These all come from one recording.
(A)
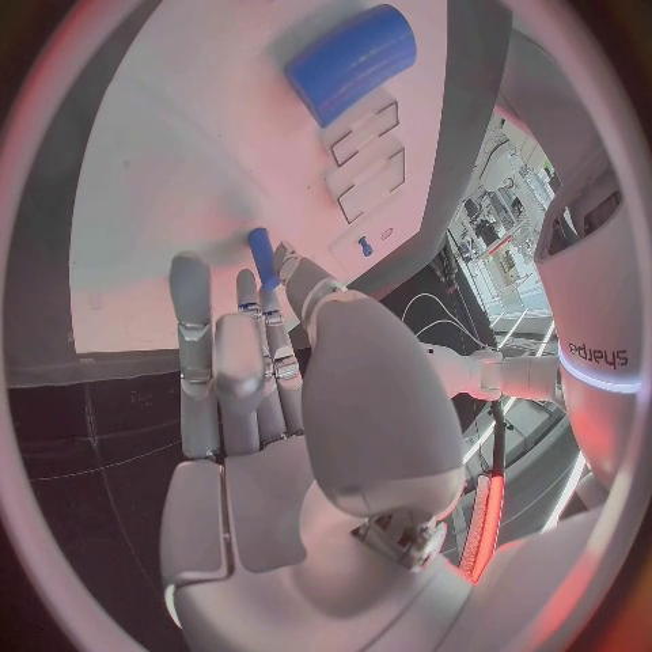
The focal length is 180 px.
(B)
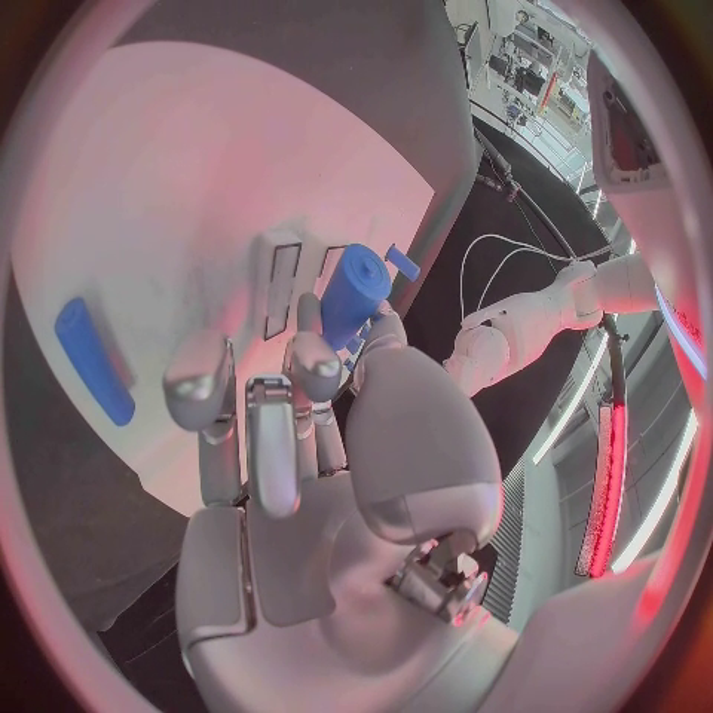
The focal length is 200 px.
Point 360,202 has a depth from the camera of 14.1 centimetres.
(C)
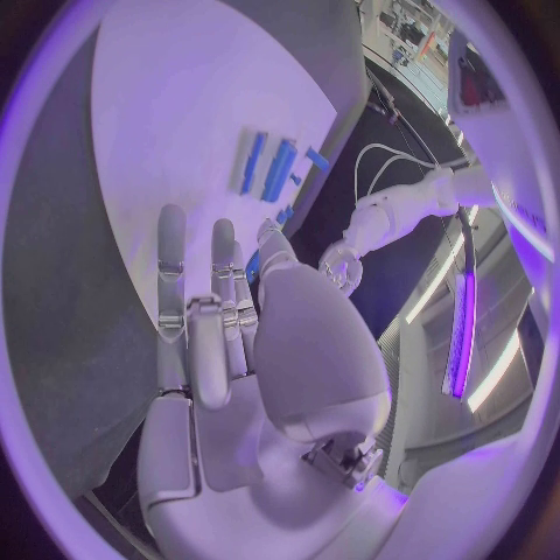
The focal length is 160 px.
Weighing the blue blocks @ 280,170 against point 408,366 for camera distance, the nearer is the blue blocks @ 280,170.
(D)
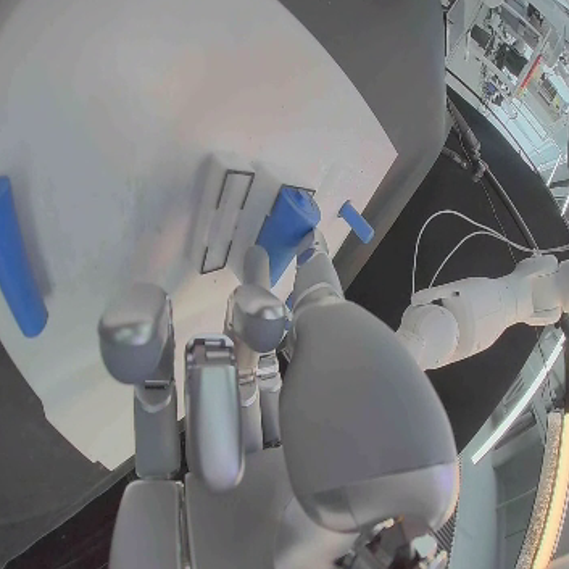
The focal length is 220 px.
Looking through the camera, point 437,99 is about 24.4 centimetres away.
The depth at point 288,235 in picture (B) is 10.2 centimetres.
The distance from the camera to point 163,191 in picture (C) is 8.4 centimetres.
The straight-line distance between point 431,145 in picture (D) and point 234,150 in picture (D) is 48.5 centimetres.
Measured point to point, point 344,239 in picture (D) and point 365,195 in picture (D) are 7.5 centimetres apart.
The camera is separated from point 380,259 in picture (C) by 94.2 centimetres.
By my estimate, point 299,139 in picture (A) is 9.7 centimetres from the camera.
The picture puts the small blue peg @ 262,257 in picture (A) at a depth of 13.0 centimetres.
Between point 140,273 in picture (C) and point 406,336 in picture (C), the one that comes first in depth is point 140,273 in picture (C).
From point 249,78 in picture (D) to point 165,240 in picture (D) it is 7.7 centimetres.
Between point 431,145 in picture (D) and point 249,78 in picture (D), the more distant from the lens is point 431,145 in picture (D).
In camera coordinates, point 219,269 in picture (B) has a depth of 8.3 centimetres.
